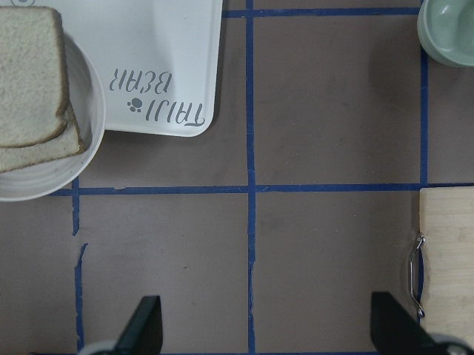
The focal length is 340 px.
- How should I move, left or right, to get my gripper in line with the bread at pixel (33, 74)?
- Left.
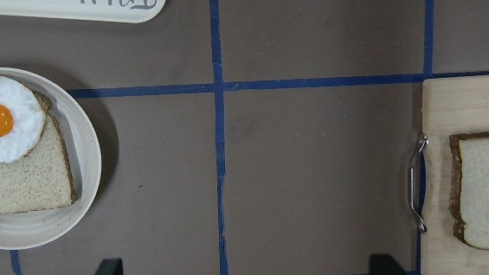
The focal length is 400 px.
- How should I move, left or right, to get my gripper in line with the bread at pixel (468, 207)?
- Right.
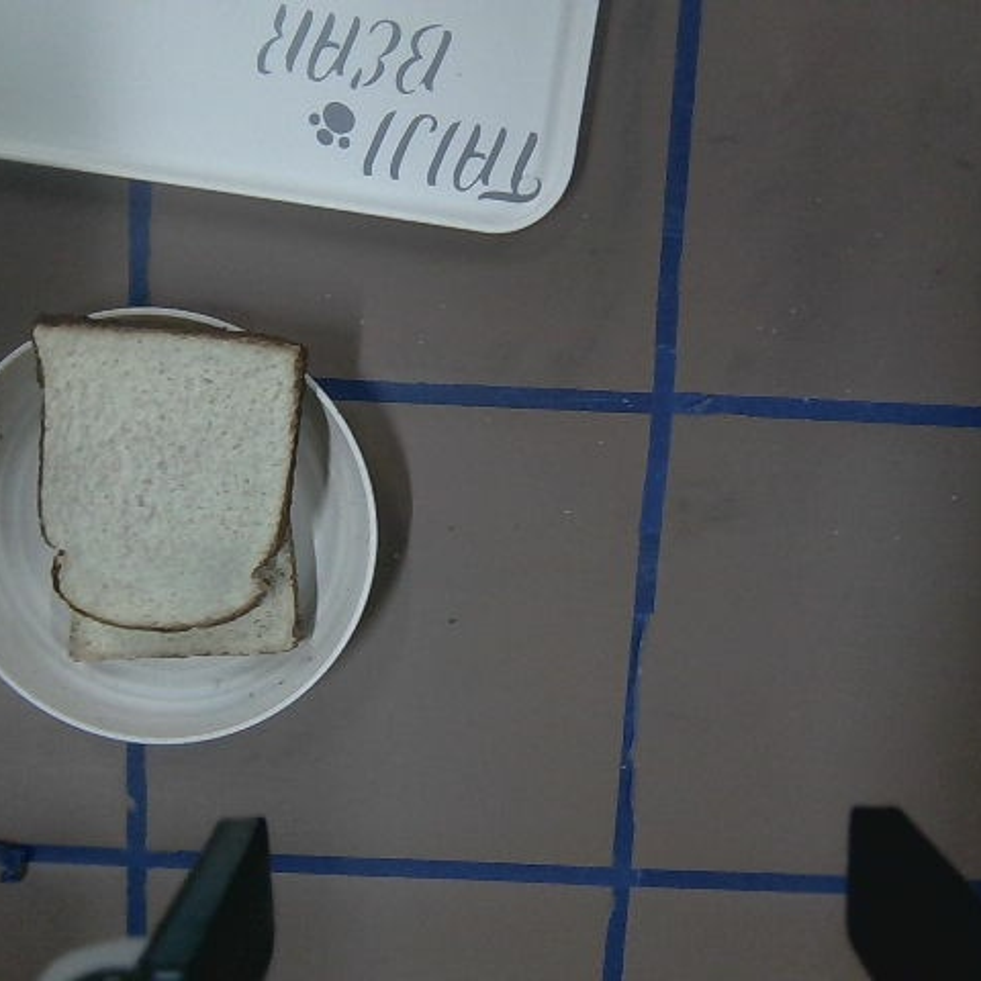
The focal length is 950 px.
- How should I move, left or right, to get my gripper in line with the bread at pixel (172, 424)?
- Left.
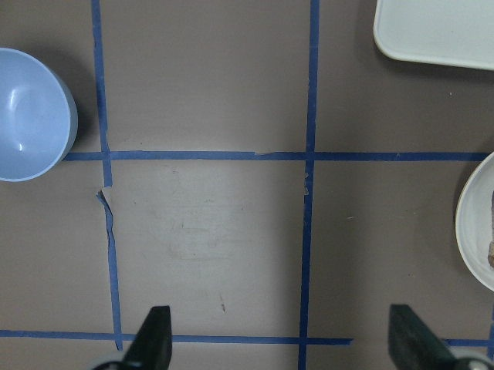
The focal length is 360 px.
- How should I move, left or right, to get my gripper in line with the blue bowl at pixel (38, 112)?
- Left.
